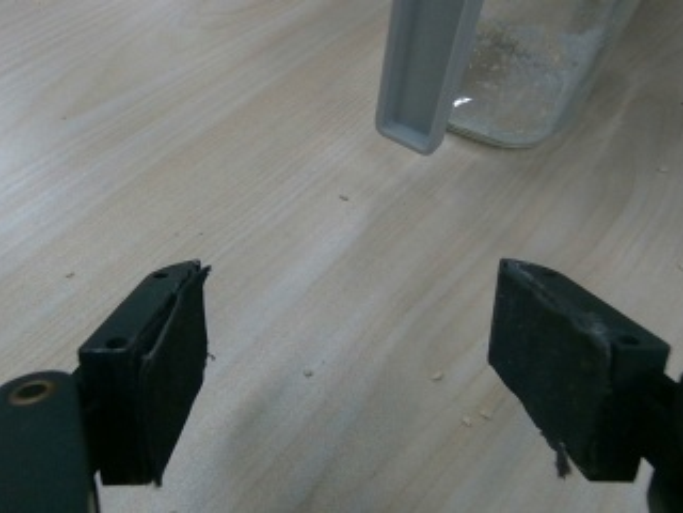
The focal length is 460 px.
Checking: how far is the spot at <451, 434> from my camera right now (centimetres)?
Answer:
12.2 cm
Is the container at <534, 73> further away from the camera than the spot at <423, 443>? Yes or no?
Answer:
yes
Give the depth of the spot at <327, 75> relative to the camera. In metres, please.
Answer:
0.204 m
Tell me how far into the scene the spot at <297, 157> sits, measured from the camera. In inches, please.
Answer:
6.9 in
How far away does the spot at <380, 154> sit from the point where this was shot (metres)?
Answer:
0.177 m
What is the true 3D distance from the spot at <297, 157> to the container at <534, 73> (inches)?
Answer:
4.4 in
